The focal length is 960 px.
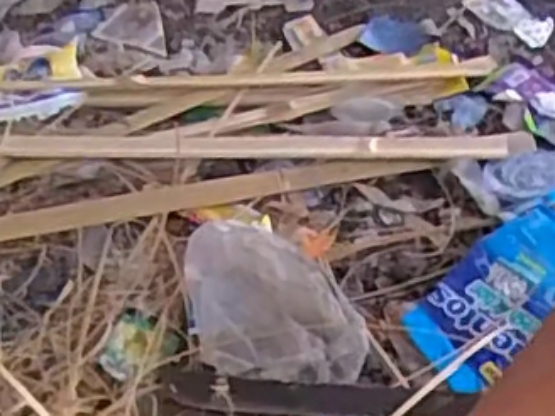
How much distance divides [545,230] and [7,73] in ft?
2.319

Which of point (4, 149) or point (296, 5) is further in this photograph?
point (296, 5)

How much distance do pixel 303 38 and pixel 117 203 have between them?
0.366 m

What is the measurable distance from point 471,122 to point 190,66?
372 mm

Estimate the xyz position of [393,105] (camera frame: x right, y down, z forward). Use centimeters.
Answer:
(13.4, -11.8, 110.8)

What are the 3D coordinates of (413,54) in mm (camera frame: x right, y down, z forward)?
(165, -186, 1157)

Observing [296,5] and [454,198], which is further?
[296,5]

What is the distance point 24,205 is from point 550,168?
573mm

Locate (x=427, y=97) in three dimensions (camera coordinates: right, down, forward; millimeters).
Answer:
(174, -129, 1109)

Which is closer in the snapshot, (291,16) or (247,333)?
(247,333)

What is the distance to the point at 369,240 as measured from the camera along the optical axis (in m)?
0.964

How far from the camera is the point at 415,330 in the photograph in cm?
85.0

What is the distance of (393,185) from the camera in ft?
3.341

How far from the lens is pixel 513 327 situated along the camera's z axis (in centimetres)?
83.8

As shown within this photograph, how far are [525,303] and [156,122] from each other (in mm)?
500

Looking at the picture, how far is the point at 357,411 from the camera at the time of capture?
0.829m

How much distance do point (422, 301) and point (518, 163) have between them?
0.710ft

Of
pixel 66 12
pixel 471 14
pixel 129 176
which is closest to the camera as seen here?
pixel 129 176

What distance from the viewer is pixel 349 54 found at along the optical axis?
119.6cm

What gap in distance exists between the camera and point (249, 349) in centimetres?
87.1

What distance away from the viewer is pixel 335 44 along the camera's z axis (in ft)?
3.980

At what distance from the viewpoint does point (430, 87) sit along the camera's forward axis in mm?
1117

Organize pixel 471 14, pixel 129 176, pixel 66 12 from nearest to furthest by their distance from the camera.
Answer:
1. pixel 129 176
2. pixel 471 14
3. pixel 66 12
